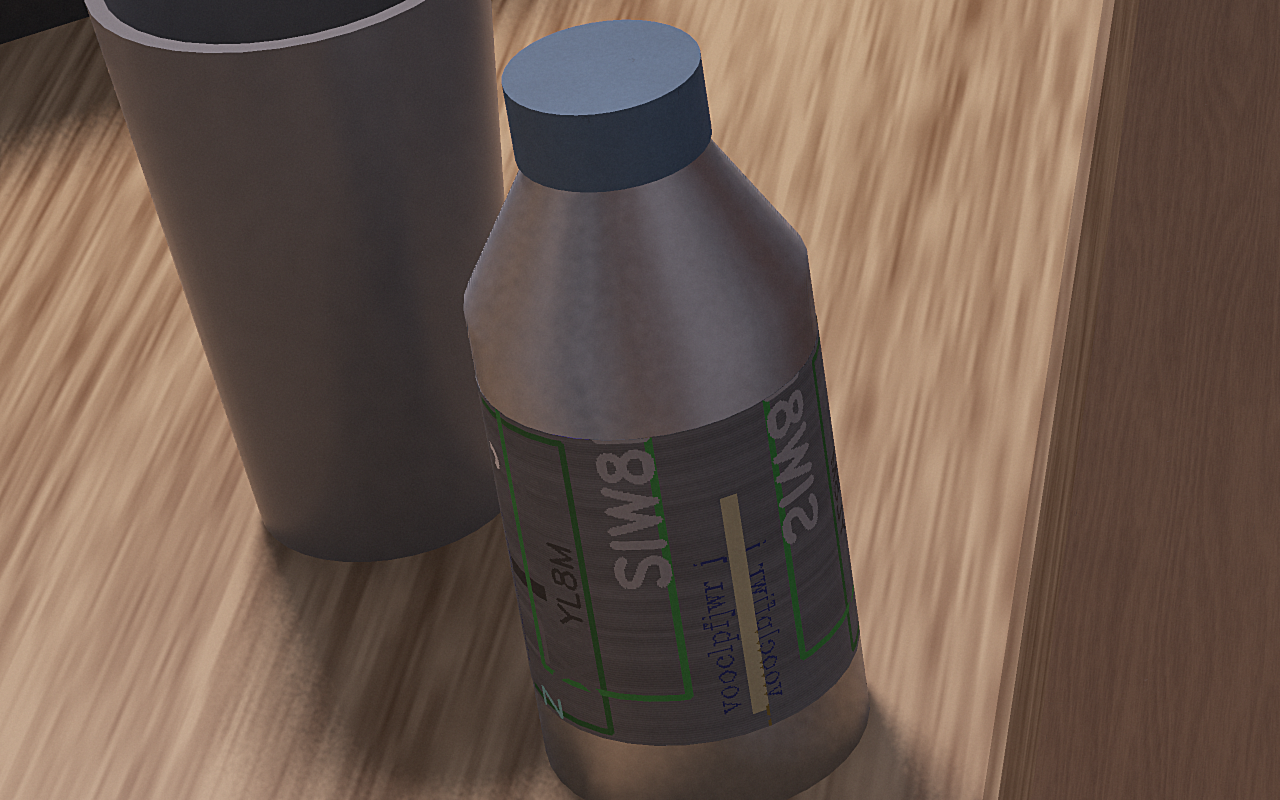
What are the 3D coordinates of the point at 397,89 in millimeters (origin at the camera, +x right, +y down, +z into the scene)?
(-40, -51, 719)

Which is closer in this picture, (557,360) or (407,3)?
(557,360)

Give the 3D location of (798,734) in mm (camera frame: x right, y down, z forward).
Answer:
(25, 53, 692)

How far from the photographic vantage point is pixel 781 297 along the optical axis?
26.00 inches

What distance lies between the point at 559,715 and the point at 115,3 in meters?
0.147

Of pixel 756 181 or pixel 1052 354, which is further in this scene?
pixel 756 181

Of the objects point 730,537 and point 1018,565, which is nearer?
point 730,537

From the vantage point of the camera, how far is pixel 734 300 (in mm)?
655

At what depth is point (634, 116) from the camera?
64.3 centimetres

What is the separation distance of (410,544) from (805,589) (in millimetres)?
110

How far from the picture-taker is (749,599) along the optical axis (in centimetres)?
67.5

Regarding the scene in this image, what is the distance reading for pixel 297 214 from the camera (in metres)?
0.727

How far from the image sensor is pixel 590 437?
2.162 ft

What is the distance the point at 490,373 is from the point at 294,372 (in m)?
0.089

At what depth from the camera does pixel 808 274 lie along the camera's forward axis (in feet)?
2.198

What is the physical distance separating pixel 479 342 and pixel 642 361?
2.9 cm

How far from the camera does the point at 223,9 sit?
769 mm

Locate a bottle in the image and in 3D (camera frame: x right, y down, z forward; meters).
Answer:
(661, 438), at (0.003, 0.006, 0.657)
